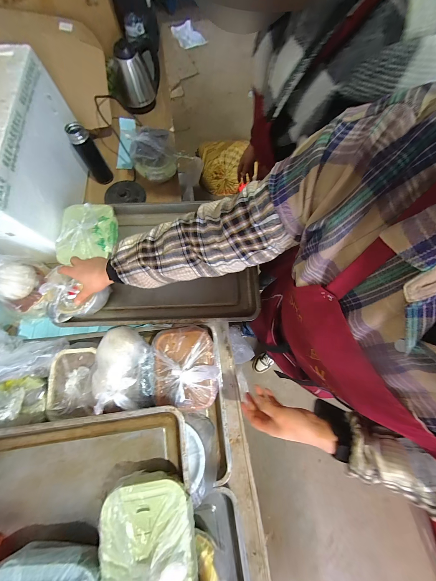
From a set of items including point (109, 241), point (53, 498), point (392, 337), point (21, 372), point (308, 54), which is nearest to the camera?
point (392, 337)

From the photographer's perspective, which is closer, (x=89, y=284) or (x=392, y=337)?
(x=392, y=337)

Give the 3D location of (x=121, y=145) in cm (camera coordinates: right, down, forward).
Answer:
(-35.9, -54.1, 77.5)

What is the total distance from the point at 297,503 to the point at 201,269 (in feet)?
4.599

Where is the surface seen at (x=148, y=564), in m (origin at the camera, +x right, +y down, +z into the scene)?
(-0.110, 0.433, 0.329)

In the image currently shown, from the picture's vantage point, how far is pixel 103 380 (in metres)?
0.448

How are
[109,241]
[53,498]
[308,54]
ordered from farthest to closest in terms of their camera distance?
1. [109,241]
2. [53,498]
3. [308,54]

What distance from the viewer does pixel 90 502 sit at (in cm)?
41.4

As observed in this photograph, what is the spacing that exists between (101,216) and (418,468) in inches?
33.68

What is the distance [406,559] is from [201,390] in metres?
1.568

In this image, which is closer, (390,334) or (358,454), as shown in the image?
(390,334)

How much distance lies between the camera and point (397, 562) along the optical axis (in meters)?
1.032

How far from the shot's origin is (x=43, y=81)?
594 millimetres

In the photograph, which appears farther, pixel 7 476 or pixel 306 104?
pixel 7 476

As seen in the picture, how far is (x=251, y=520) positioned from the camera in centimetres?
49.3

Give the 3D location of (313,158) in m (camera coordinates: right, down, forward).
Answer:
(0.087, -0.120, 0.189)

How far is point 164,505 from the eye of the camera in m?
0.364

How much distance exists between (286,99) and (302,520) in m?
1.634

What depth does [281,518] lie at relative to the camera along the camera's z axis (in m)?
1.016

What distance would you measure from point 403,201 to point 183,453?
515 mm

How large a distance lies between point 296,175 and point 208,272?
178 millimetres

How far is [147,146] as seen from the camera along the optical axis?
0.670 meters

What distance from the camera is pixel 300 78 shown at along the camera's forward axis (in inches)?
11.60
